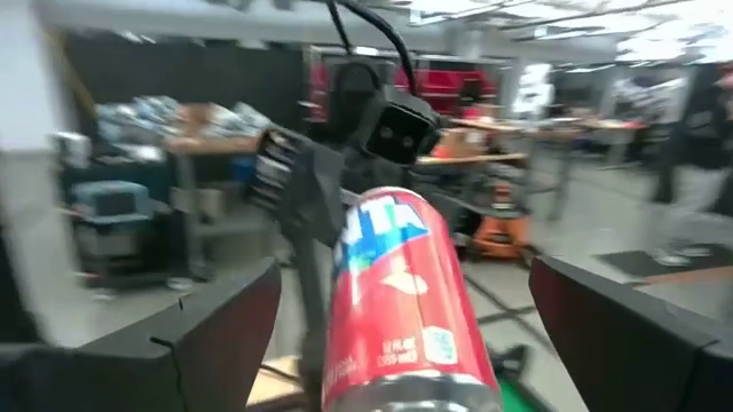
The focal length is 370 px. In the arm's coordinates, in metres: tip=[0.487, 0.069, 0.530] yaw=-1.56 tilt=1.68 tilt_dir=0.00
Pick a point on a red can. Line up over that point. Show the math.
Red can: at (406, 349)
Going straight down, the gripper lands at: (407, 350)
Error right in the picture ≈ 0.000 m
Error up in the picture ≈ 0.001 m
Picture right, in the arm's axes = (cos(yaw), sin(yaw)) = (cos(-1.56), sin(-1.56)) = (0.011, -1.000)
Picture up, in the arm's axes = (-sin(yaw), cos(yaw)) = (1.000, 0.011)
Move = error right × picture right + error up × picture up = 0.000 × (0.011, -1.000) + 0.001 × (1.000, 0.011) = (0.001, 0.000) m
New position = tip + move = (0.487, 0.069) + (0.001, 0.000) = (0.488, 0.069) m
Distance to move = √(0.001² + 0.000²) = 0.001 m
Already lined up (within 0.02 m)? 0.001 < 0.02, so yes
